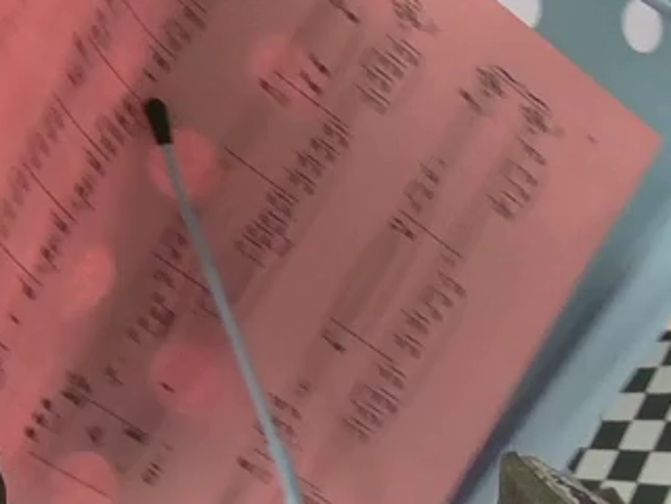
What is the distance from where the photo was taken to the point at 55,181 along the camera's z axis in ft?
0.771

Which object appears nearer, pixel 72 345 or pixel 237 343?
pixel 72 345

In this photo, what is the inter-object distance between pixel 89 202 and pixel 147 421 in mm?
64

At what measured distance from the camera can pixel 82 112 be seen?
23.8 cm

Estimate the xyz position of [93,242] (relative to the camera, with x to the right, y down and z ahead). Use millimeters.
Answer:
(-67, -2, 246)

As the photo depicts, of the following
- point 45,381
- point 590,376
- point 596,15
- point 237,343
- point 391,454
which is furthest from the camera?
point 596,15

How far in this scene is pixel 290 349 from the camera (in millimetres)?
276

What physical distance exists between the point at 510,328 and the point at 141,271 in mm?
128

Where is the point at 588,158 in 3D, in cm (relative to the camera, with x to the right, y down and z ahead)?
(8.9, -3.2, 32.5)

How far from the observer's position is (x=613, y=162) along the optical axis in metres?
0.330

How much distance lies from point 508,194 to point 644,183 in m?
0.070

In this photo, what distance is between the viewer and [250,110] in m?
0.270

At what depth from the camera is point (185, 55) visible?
260mm

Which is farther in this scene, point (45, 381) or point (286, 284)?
point (286, 284)

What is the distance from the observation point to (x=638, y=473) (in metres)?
0.818

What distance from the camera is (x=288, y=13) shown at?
0.901ft

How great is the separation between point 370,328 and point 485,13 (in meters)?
0.112
